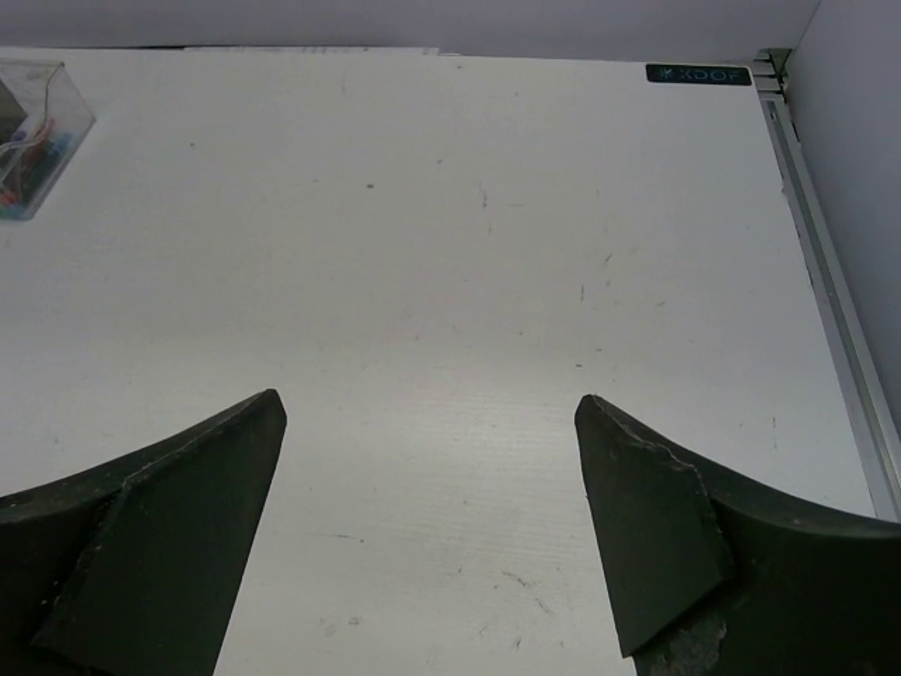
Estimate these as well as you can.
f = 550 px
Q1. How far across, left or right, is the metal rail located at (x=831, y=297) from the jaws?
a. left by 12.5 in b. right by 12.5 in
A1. b. right by 12.5 in

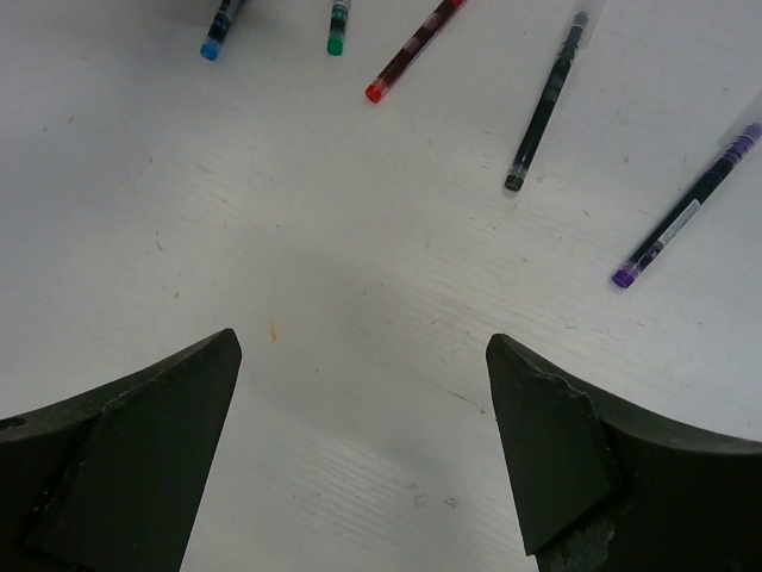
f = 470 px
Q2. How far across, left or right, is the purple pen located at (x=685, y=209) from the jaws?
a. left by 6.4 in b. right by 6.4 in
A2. b. right by 6.4 in

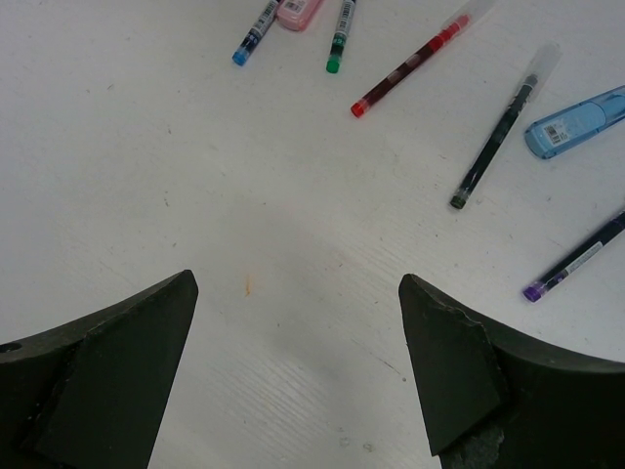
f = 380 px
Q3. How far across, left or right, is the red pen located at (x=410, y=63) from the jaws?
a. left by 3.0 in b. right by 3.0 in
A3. b. right by 3.0 in

